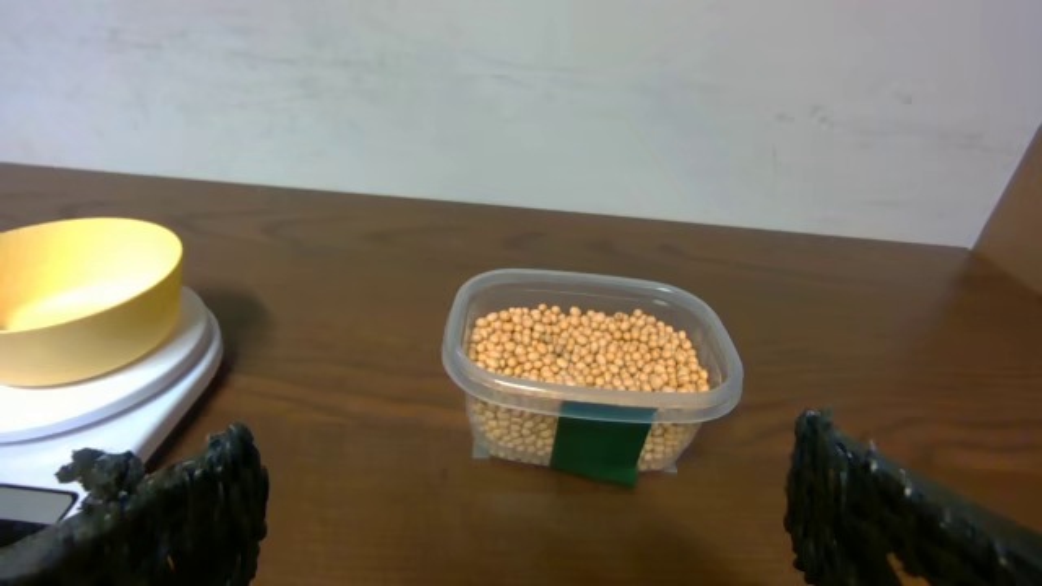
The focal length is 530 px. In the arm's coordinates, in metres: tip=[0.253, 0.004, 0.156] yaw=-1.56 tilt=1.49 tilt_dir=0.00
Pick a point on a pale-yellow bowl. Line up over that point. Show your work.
Pale-yellow bowl: pixel (82, 293)
Going straight down, the gripper lands: below the image
Error right in the image: about -0.263 m
Error up in the image: about 0.214 m
Image right, in the arm's axes = (cos(yaw), sin(yaw)) = (cos(-1.56), sin(-1.56)) = (0.011, -1.000)
Image up, in the arm's axes = (-sin(yaw), cos(yaw)) = (1.000, 0.011)
Move = error right * image right + error up * image up = -0.263 * (0.011, -1.000) + 0.214 * (1.000, 0.011) = (0.211, 0.265) m
Goal = tip + move = (0.253, 0.004) + (0.211, 0.265) = (0.464, 0.269) m
Length of the move = sqrt(0.211^2 + 0.265^2) = 0.339 m
Lined up before the move (within 0.02 m)? 0.339 >= 0.02, so no
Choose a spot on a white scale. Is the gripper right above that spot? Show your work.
White scale: pixel (147, 383)
Going straight down, the gripper lands: below the image
Error right in the image: about -0.192 m
Error up in the image: about 0.155 m
Image right, in the arm's axes = (cos(yaw), sin(yaw)) = (cos(-1.56), sin(-1.56)) = (0.011, -1.000)
Image up, in the arm's axes = (-sin(yaw), cos(yaw)) = (1.000, 0.011)
Move = error right * image right + error up * image up = -0.192 * (0.011, -1.000) + 0.155 * (1.000, 0.011) = (0.153, 0.194) m
Goal = tip + move = (0.253, 0.004) + (0.153, 0.194) = (0.406, 0.198) m
Length of the move = sqrt(0.153^2 + 0.194^2) = 0.247 m
Lined up (within 0.02 m)? 0.247 >= 0.02, so no
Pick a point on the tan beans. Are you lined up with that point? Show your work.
Tan beans: pixel (588, 345)
Going straight down, the gripper lands: below the image
Error right in the image: about 0.048 m
Error up in the image: about 0.189 m
Image right, in the arm's axes = (cos(yaw), sin(yaw)) = (cos(-1.56), sin(-1.56)) = (0.011, -1.000)
Image up, in the arm's axes = (-sin(yaw), cos(yaw)) = (1.000, 0.011)
Move = error right * image right + error up * image up = 0.048 * (0.011, -1.000) + 0.189 * (1.000, 0.011) = (0.190, -0.046) m
Goal = tip + move = (0.253, 0.004) + (0.190, -0.046) = (0.443, -0.042) m
Length of the move = sqrt(0.190^2 + (-0.046)^2) = 0.195 m
Lined up (within 0.02 m)? 0.195 >= 0.02, so no
